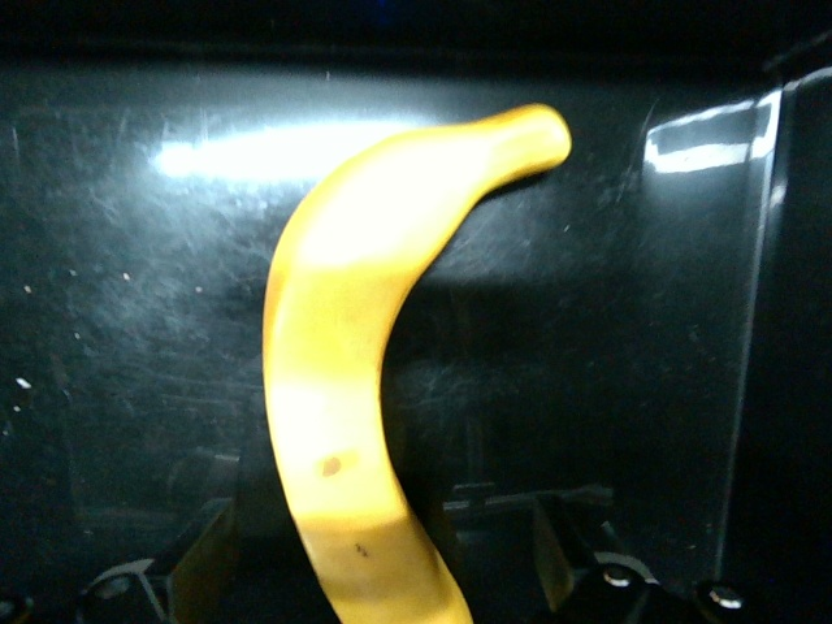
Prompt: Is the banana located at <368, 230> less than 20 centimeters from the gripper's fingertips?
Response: Yes.

